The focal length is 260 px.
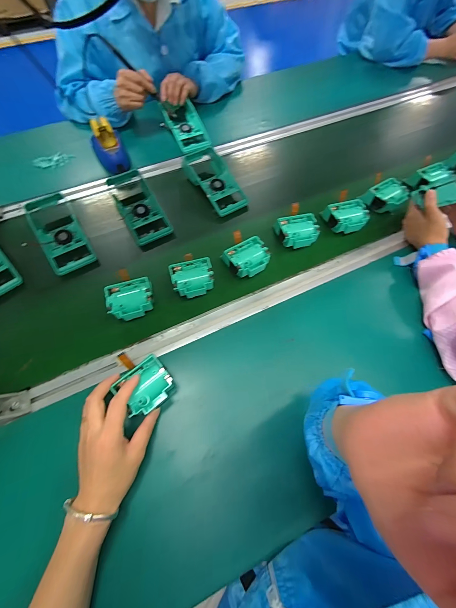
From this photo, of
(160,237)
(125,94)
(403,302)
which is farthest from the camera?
(125,94)

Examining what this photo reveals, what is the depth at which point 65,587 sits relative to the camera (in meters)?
0.27

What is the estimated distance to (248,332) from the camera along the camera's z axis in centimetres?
47.2

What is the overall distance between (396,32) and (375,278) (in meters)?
0.95

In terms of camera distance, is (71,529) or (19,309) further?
(19,309)

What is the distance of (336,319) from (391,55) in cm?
103.0

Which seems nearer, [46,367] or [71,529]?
[71,529]

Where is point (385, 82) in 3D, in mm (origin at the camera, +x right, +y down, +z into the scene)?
(585, -825, 983)

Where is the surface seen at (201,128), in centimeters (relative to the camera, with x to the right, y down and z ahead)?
(-7.2, -47.5, 71.5)

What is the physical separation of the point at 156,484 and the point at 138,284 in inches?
12.29

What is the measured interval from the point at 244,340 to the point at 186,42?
892 millimetres

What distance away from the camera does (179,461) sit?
1.249 ft

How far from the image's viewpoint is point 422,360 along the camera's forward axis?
44.2 centimetres

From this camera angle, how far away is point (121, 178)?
0.59 m

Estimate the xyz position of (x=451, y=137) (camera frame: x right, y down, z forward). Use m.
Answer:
(1.144, -0.852, 1.353)

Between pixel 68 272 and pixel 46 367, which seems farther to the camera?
pixel 68 272

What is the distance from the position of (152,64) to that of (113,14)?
12.8cm

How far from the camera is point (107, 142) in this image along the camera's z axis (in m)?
0.64

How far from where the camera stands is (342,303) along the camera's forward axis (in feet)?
1.64

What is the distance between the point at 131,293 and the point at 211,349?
6.77 inches

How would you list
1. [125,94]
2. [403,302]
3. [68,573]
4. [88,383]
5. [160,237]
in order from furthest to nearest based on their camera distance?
1. [125,94]
2. [160,237]
3. [403,302]
4. [88,383]
5. [68,573]

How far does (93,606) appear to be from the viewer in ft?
0.98

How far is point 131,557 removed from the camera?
1.064ft
